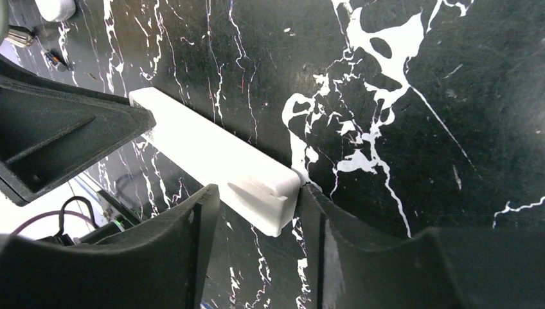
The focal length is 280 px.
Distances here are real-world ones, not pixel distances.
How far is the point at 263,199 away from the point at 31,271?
0.112 m

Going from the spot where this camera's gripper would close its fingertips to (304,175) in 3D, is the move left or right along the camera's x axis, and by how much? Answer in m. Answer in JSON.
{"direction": "right", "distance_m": 0.025}

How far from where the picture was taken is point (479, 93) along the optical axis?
88mm

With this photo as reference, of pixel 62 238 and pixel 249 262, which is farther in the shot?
pixel 62 238

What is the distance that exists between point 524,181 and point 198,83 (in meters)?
0.166

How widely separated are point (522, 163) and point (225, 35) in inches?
5.43

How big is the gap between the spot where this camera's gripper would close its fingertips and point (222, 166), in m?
0.026

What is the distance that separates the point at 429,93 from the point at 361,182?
4.9 centimetres

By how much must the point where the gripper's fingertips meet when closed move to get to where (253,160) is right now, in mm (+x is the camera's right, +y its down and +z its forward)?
(-3, -16, 4)

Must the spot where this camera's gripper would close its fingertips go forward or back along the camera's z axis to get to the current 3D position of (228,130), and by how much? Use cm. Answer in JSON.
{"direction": "forward", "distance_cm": 2.8}

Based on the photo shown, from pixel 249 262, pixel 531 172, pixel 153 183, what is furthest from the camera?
pixel 153 183

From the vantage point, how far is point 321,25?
0.369 ft

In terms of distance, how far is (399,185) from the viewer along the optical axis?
0.118 m

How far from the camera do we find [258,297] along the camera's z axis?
0.791 feet

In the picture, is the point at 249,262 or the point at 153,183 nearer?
the point at 249,262

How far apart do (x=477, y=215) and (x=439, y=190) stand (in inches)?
0.60

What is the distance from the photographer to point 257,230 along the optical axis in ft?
0.659

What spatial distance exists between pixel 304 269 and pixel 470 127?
131 millimetres

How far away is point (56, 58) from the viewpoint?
330 millimetres

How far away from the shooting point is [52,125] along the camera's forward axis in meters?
0.160

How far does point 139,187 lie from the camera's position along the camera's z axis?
32.6cm

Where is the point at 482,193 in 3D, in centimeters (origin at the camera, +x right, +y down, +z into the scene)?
(7.5, 1.3, 9.8)

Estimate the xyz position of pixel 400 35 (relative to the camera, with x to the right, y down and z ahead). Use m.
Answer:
(0.044, -0.042, 0.096)

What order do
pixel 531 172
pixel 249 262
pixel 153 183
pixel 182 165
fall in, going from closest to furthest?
pixel 531 172 < pixel 182 165 < pixel 249 262 < pixel 153 183

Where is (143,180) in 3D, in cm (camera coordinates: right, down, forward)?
(-14.3, 2.6, 30.8)

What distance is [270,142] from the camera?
15.8cm

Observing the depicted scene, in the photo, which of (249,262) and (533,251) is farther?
(249,262)
